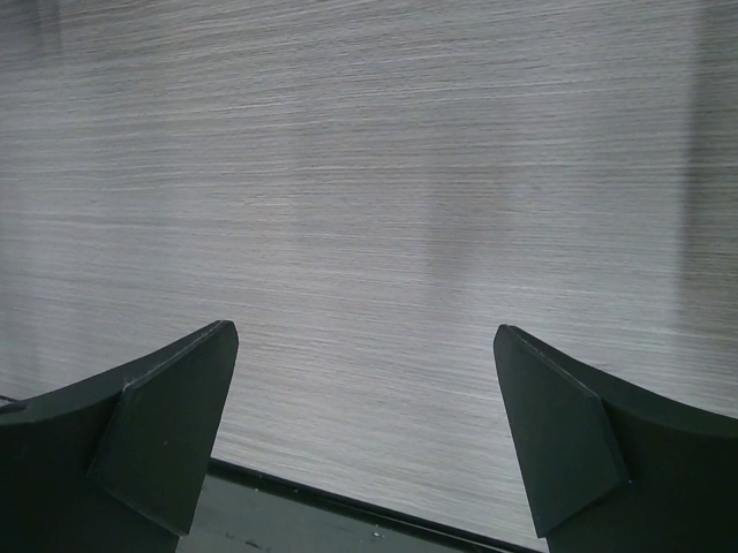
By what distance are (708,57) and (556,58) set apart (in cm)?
8.3

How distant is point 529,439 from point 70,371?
21.60 inches

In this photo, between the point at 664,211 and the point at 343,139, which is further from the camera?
the point at 343,139

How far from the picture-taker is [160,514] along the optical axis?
0.097m

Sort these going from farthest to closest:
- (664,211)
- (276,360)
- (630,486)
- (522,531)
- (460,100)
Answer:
(276,360) → (522,531) → (460,100) → (664,211) → (630,486)

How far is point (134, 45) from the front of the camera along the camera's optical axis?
40.8 centimetres

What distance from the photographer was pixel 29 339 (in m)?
0.524

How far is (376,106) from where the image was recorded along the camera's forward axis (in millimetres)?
335

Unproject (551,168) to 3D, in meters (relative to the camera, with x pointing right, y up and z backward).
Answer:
(0.120, 0.071, -0.298)

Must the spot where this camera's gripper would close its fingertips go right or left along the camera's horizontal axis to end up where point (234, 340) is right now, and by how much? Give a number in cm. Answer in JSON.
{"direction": "left", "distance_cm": 4.3}

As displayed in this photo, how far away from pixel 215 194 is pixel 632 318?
0.342 m

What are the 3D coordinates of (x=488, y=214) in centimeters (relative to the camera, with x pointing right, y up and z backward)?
(8.3, 4.3, -31.7)

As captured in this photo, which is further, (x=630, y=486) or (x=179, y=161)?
(x=179, y=161)

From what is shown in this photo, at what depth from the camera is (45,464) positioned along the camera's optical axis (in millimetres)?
63

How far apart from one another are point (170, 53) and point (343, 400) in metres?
0.339

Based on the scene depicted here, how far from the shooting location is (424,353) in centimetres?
34.9

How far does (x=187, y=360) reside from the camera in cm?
10.9

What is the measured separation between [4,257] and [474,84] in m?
0.551

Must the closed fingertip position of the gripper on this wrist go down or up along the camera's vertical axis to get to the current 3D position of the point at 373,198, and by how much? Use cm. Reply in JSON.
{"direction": "up", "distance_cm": 7.7}

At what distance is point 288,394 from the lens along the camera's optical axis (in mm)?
401

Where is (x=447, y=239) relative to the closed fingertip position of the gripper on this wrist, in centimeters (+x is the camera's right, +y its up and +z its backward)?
(5.9, 4.5, -18.1)

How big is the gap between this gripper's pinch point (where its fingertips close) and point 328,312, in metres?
0.228

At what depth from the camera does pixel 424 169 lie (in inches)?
12.95

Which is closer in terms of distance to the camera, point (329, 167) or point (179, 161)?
point (329, 167)

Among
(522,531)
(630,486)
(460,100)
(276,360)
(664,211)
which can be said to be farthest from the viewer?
(276,360)

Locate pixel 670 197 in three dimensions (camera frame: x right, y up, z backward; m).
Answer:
(0.185, 0.048, -0.276)

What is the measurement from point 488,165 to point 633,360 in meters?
0.162
